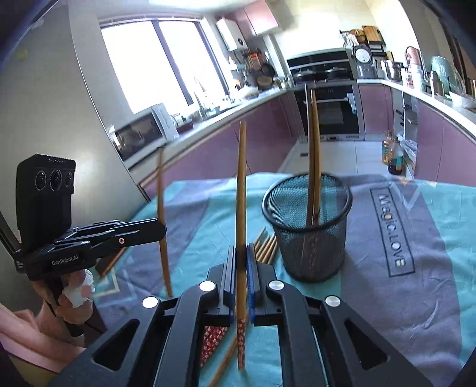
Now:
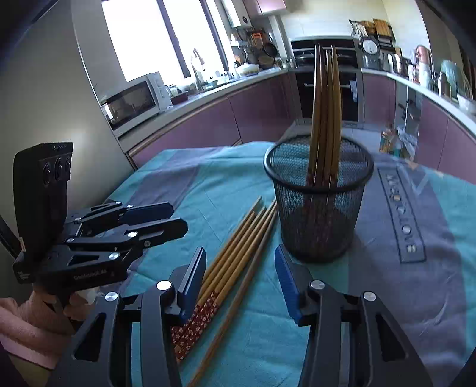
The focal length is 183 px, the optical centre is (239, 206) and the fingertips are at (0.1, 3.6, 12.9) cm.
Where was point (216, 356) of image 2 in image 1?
[229, 363]
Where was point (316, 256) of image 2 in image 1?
[313, 277]
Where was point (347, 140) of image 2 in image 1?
[329, 176]
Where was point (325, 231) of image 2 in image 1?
[316, 256]
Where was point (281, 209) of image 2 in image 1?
[279, 241]
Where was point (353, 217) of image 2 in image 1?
[339, 242]
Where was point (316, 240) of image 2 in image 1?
[312, 263]
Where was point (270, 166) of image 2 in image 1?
[267, 209]
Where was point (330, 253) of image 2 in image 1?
[323, 273]
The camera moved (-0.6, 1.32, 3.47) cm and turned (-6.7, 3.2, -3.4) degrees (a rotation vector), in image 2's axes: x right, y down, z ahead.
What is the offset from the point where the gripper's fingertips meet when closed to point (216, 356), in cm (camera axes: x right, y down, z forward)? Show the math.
Same point in image 1: (229, 363)
Lens distortion: too large to triangulate
Estimated depth ≈ 11.1 cm
Right of the camera ≈ -1.9 cm
Down from the camera ≈ 12.3 cm
Offset = (right, down, depth) - fingertips = (-1.9, 12.3, 11.1) - (0.1, 3.6, 12.9) = (-2.0, 8.7, -1.8) cm
Would the fingertips close on that exact spot? no
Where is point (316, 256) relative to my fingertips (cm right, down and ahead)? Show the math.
Same point in image 1: (313, 277)
Lens distortion: significant, but it mostly cancels in the depth
With the camera's turn undone = (313, 277) rotated by (6.7, -3.2, 3.4) degrees = (295, 256)
Parallax in x = 295 - 316 = -21 px
Pixels from centre = 295 - 239 = 56 px
Depth = (focal length · move right - pixels from centre · move ahead) / parallax = (183 · (-0.6) - 56 · 3.47) / (-21) = (-109.8 - 194.32) / (-21) = -304.12 / (-21) = 14.5 cm
Right of the camera ≈ 6.7 cm
Down from the camera ≈ 4.4 cm
Offset = (right, down, depth) - fingertips = (6.7, 4.4, 14.5) - (0.1, 3.6, 12.9) = (6.6, 0.8, 1.6) cm
Would the fingertips close on that exact spot? no
